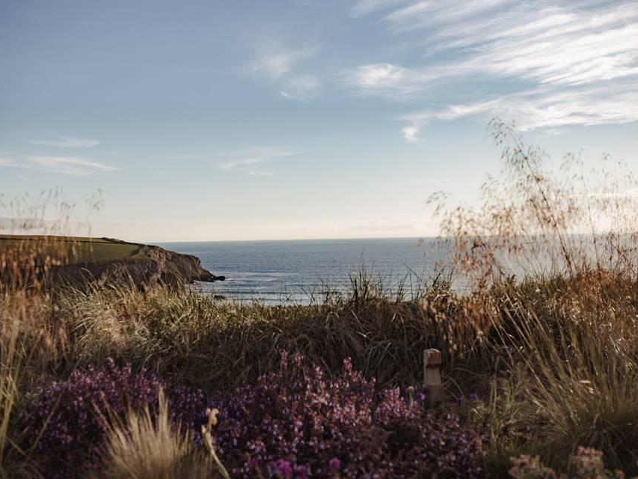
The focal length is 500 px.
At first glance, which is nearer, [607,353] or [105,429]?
[105,429]

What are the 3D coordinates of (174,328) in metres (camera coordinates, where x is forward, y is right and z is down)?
(4.70, -1.37, 0.85)

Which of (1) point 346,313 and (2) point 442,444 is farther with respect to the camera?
(1) point 346,313

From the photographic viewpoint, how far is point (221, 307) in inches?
210

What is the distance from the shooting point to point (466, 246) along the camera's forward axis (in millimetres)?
4245

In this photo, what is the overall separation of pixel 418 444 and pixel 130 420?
57.0 inches

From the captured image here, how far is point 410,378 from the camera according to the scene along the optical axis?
409 centimetres

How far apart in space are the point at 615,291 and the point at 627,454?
9.52ft

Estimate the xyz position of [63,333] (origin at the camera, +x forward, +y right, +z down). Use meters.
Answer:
(4.39, -2.25, 0.83)

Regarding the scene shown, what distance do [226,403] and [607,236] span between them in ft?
16.5

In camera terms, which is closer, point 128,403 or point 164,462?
point 164,462

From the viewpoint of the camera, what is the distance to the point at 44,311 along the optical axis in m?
5.29

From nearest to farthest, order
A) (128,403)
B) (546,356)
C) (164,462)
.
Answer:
(164,462) < (128,403) < (546,356)

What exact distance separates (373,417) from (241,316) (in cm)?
248

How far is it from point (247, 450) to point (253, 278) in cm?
3883

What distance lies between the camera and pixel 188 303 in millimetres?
5376

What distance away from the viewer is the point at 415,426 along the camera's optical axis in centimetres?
246

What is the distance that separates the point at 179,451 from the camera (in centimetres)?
227

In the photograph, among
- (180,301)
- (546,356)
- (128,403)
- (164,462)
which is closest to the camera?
(164,462)

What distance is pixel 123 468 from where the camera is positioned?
2.17m

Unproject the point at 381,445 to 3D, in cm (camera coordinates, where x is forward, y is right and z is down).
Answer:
(225, 29, 94)

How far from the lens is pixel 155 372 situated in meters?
4.17

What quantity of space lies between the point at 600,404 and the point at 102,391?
8.86 ft
